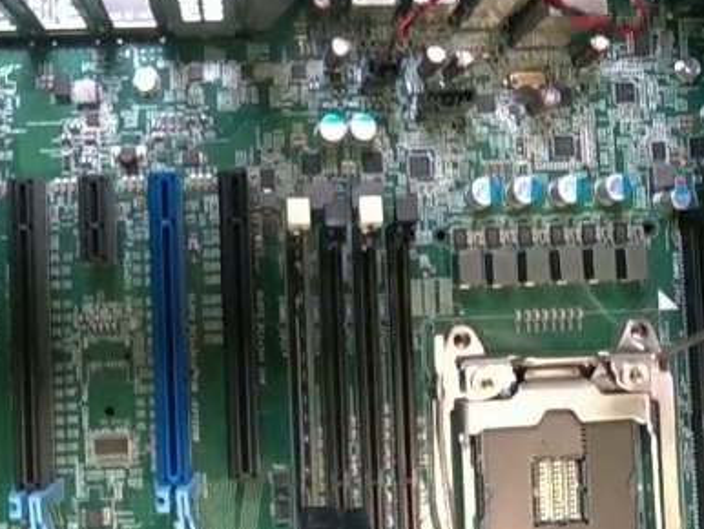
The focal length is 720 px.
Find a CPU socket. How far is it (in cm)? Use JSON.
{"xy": [557, 460], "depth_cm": 21.7}
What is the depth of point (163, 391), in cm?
20.7
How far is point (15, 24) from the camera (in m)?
0.206
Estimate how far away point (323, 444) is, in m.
0.215
